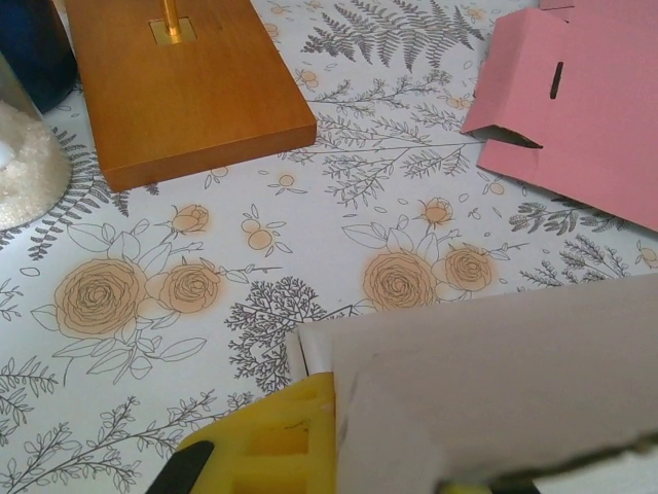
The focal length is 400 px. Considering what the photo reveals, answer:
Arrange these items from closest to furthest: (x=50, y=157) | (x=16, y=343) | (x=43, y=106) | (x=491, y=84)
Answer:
1. (x=16, y=343)
2. (x=50, y=157)
3. (x=43, y=106)
4. (x=491, y=84)

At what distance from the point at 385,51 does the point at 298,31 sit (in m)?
0.068

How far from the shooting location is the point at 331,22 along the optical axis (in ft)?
1.043

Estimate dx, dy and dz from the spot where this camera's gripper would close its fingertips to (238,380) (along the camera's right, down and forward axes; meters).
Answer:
(-0.044, 0.025, 0.085)

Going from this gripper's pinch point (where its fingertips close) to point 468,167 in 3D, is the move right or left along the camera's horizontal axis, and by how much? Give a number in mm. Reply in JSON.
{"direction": "right", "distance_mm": 86}

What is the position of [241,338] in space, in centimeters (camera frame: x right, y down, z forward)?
(-4.3, 4.2, 18.7)

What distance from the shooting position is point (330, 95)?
0.905 feet

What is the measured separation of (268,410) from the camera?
0.074 m

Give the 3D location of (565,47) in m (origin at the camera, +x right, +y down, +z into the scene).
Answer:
(0.172, -0.147, 0.292)

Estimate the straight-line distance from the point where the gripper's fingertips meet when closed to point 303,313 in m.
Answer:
0.105

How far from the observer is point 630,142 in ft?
0.857

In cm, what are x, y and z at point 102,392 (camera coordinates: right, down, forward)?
(-9.8, 6.2, 16.9)

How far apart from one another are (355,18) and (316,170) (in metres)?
0.166

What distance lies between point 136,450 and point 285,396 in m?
0.119

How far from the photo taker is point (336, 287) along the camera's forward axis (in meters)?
0.206

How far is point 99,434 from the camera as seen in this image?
0.161m

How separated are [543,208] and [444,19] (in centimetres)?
19.8

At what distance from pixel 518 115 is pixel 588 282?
113 mm

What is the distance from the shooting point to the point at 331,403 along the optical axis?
0.247 ft

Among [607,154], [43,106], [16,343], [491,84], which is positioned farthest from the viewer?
[491,84]

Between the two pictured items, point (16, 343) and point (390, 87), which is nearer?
point (16, 343)

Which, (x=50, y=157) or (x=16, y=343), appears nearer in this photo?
(x=16, y=343)

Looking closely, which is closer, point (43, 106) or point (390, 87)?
point (43, 106)

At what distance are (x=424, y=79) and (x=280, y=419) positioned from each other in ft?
0.935

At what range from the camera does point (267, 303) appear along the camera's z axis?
19.7cm

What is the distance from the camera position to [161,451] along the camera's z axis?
0.161 meters

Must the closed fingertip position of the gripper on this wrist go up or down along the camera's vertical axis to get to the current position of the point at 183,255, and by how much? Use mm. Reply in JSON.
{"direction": "up", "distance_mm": 30}
